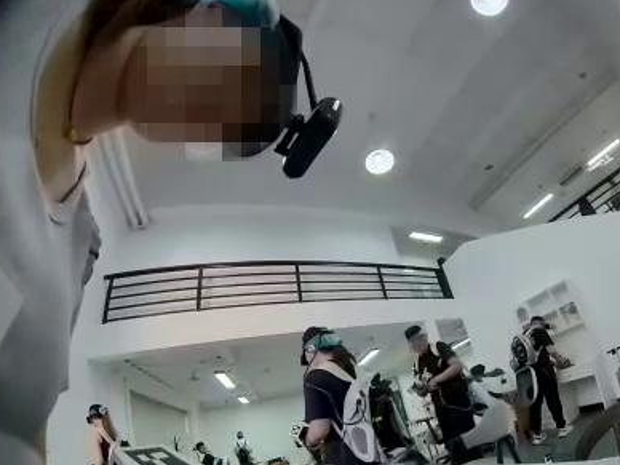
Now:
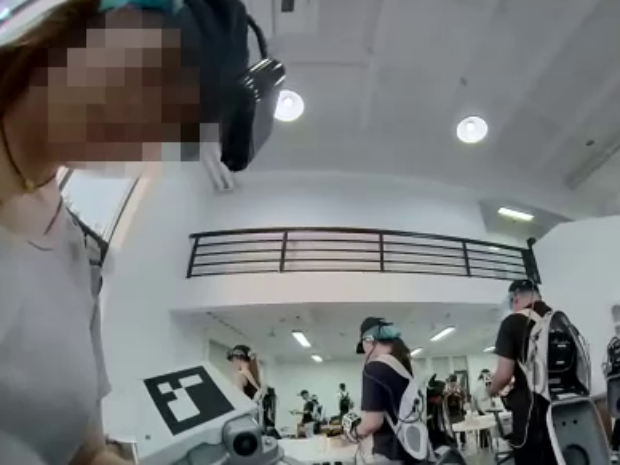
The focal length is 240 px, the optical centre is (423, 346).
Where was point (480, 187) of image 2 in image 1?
[389, 215]
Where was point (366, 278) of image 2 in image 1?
[286, 310]
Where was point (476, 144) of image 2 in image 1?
[385, 175]
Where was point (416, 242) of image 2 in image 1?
[332, 270]
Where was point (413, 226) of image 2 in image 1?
[327, 255]
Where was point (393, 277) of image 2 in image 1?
[313, 306]
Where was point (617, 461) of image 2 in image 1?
[539, 443]
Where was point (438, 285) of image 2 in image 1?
[358, 309]
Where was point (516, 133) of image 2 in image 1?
[422, 162]
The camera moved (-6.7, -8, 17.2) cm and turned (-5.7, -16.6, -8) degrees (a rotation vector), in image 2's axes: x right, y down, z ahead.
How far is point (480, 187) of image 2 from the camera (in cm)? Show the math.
Match in image 1: (389, 215)
Lens distortion: too large to triangulate
Depth ≈ 454.8 cm
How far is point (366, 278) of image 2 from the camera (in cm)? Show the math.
Match in image 1: (286, 310)
Lens distortion: too large to triangulate
Depth ≈ 337.1 cm
